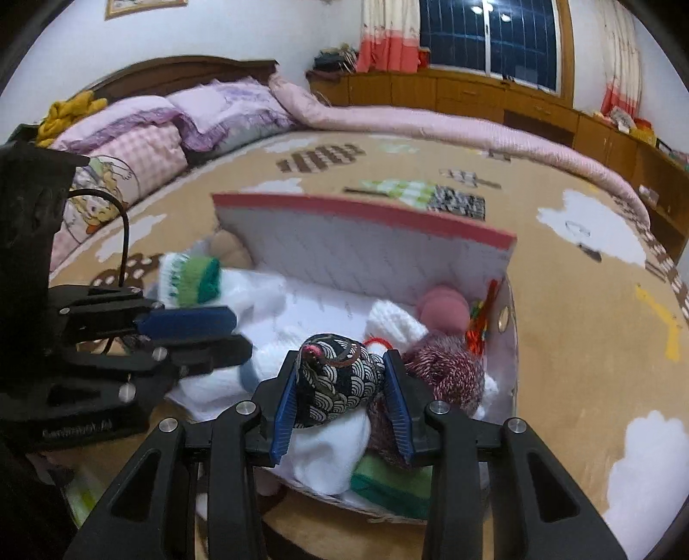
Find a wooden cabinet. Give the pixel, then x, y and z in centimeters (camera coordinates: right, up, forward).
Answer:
[474,95], at (95.3, 143.2, 138.7)

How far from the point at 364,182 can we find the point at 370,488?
0.455 metres

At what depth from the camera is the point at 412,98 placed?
5.332ft

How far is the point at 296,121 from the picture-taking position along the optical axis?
97.8 centimetres

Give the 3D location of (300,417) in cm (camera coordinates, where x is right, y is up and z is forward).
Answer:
(-1.9, -5.6, 10.5)

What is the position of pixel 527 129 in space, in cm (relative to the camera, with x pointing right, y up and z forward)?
(134.3, 118.5, 133.5)

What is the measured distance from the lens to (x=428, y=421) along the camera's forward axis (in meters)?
0.073

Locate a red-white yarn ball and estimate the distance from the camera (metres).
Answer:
[444, 375], 0.105 metres

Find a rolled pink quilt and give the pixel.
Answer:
(431, 125)

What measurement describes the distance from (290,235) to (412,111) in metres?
1.145

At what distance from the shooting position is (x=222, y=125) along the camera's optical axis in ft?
2.363

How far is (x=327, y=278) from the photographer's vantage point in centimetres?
24.3

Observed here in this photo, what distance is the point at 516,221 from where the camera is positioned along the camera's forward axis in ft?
1.065

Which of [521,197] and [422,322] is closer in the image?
[422,322]

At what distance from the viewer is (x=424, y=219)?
16.5 cm

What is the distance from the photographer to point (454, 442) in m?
0.060

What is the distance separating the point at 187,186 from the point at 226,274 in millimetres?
586

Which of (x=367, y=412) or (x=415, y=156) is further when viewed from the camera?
(x=415, y=156)

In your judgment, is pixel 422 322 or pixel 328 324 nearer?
pixel 422 322

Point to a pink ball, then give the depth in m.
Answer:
(444, 310), 0.166 m

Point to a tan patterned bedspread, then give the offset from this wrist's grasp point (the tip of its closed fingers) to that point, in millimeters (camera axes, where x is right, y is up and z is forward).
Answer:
(560,345), offset (185, -11, 40)

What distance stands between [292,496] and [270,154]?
80.9 cm
